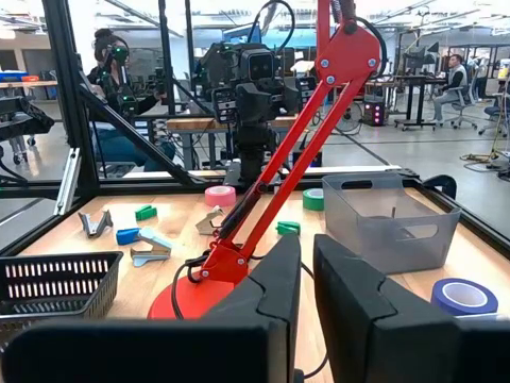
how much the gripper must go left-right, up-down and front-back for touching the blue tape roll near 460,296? right: 18.6 cm; down: 17.8 cm; forward: 20.8 cm
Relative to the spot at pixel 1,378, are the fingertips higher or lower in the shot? higher
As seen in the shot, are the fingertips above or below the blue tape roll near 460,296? above
